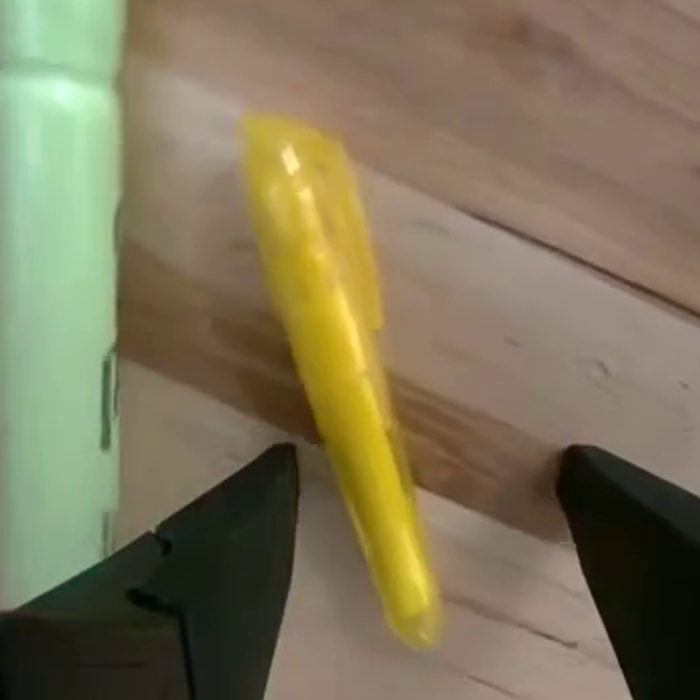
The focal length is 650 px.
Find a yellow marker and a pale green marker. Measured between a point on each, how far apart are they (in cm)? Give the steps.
Yellow marker: at (309, 213), depth ≈ 8.8 cm
Pale green marker: at (55, 37), depth ≈ 8.1 cm
Difference across the image ≈ 3.7 cm
Depth difference = 8.8 − 8.1 = 0.7 cm
Distance = √(difference across the image² + depth difference²) = √(3.7² + 0.7²) = 3.8 cm
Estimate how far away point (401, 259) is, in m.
0.098
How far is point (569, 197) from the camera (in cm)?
9.6
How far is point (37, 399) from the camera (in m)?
0.091
